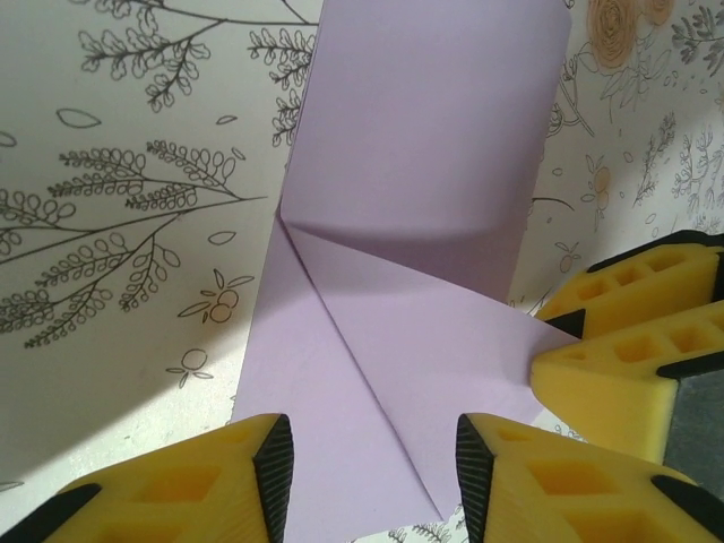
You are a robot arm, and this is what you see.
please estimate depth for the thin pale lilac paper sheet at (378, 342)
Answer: 139 millimetres
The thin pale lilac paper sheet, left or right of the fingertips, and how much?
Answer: Right 2 millimetres
